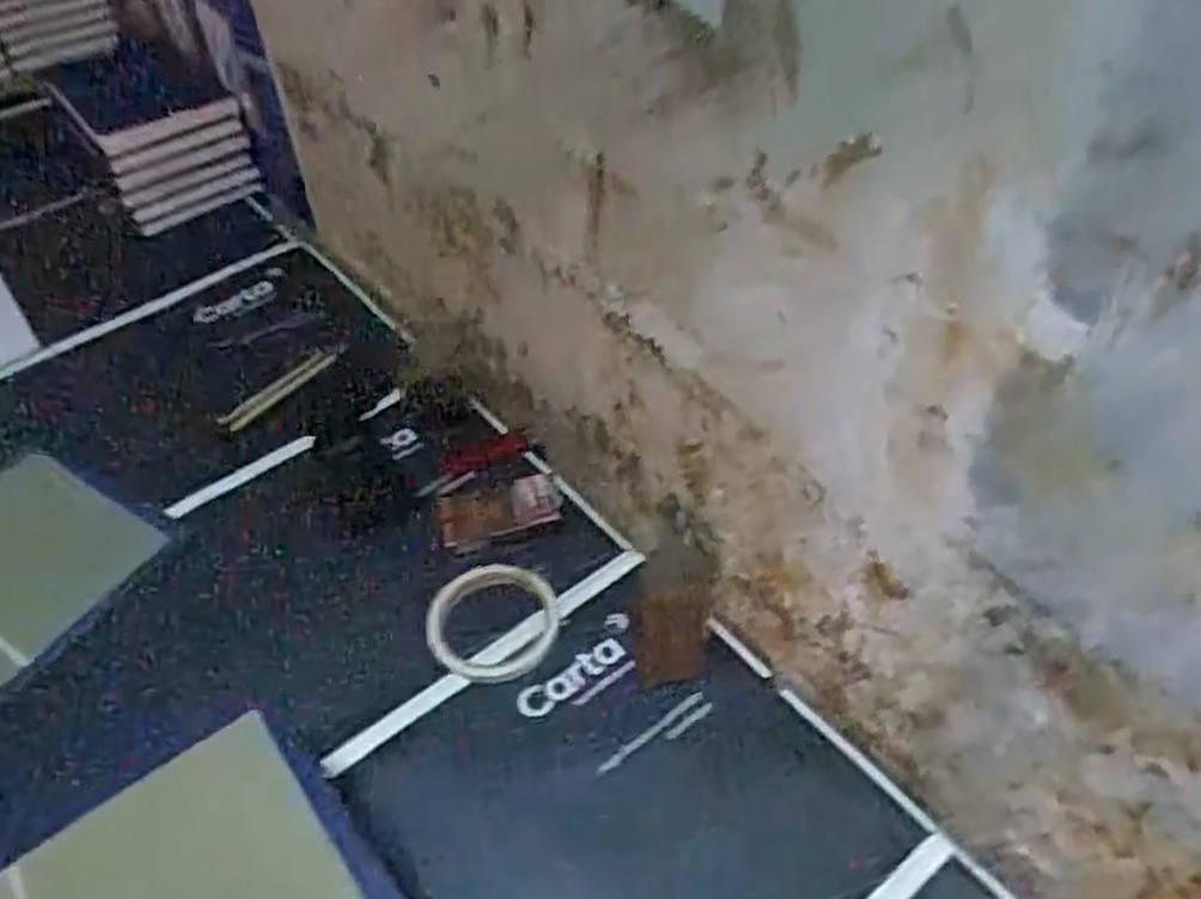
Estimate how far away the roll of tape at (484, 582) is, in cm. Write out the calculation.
Edges: (424, 621), (560, 621)
Physical span ≈ 10.0 cm
Apparent span = 560 − 424 = 136 px
Focal length ≈ 940 px
Depth = focal length × physical span ÷ apparent span = 940 × 10.0 ÷ 136 = 69.1 cm
